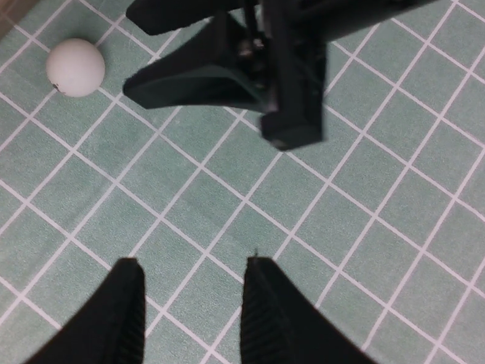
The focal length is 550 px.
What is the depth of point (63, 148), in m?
0.380
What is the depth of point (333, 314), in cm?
36.4
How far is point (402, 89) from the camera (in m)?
0.421
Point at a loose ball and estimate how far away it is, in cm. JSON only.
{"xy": [75, 66], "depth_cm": 36.8}
